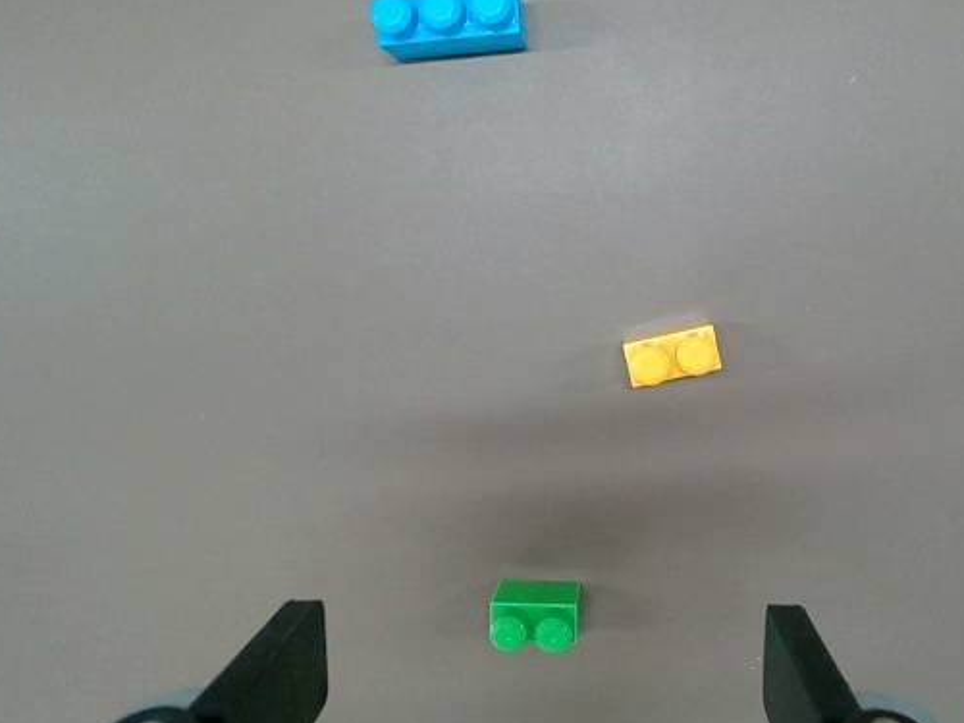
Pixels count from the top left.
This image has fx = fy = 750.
Query: From the camera's perspective, is 'to the left of the yellow block at (687, 351)' a wrong description of where the green two-stud brick at (540, 612) is?
[A] no
[B] yes
Result: A
Query: Looking at this photo directly, which side of the picture is the yellow block at (687, 351) on, right or left?
[A] right
[B] left
Result: A
